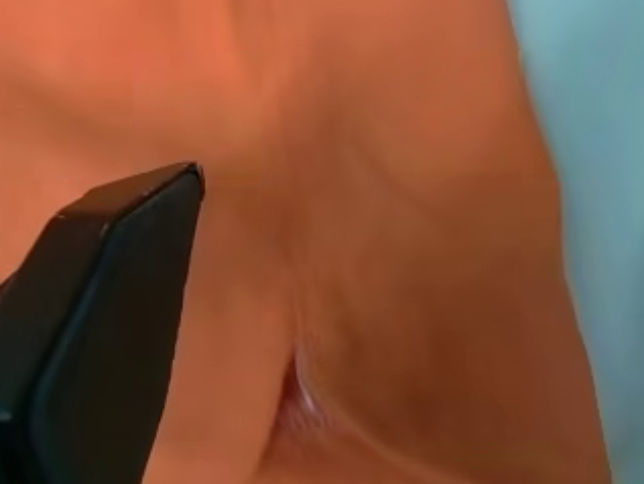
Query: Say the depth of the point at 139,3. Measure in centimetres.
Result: 12.0 centimetres.
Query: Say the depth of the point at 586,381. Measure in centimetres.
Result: 10.9 centimetres.
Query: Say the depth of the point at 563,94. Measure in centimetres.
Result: 11.3 centimetres.
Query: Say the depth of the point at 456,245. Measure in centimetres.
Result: 11.1 centimetres.
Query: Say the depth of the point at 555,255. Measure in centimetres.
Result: 11.1 centimetres.
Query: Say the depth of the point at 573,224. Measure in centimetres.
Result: 11.2 centimetres.
